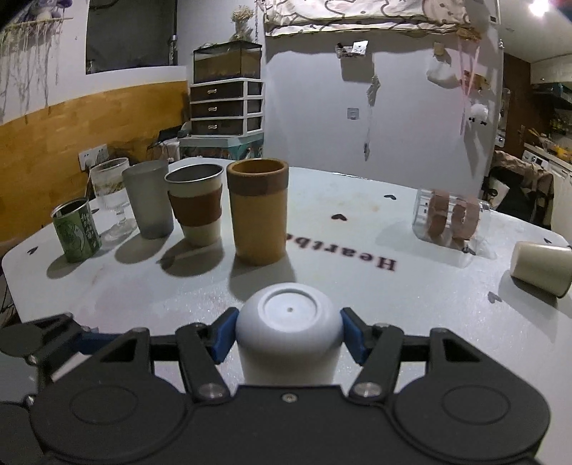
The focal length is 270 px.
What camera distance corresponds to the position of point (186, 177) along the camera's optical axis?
0.365m

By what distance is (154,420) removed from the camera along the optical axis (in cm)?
4.1

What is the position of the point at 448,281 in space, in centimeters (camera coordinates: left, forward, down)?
(-20.9, 31.0, 4.4)

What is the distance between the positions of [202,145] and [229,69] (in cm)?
40.5

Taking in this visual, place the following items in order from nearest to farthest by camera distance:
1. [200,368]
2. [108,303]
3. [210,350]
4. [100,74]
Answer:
[200,368], [210,350], [108,303], [100,74]

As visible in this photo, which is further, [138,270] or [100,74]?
[100,74]

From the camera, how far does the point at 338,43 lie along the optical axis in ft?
3.073

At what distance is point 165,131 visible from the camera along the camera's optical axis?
4.267 feet

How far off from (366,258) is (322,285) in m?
0.087

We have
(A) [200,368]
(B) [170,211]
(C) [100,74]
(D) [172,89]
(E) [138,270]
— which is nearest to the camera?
(A) [200,368]

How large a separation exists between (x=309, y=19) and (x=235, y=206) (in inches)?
46.03

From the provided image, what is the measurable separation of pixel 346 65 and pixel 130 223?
111.1 centimetres

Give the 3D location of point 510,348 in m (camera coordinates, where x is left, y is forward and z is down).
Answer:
(-0.243, 0.205, 0.112)

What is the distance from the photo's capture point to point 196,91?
111.0cm

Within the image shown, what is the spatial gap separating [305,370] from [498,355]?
24.1cm

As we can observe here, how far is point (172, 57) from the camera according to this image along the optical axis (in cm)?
121.5

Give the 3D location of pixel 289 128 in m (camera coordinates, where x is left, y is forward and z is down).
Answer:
(0.017, 1.274, -0.618)

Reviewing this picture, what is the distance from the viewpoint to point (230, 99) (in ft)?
3.541

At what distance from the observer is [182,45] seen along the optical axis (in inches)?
47.18

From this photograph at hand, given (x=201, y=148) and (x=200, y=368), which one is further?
(x=201, y=148)

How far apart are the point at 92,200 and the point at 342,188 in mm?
640

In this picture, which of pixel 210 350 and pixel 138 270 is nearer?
pixel 210 350

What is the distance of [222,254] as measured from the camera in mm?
355
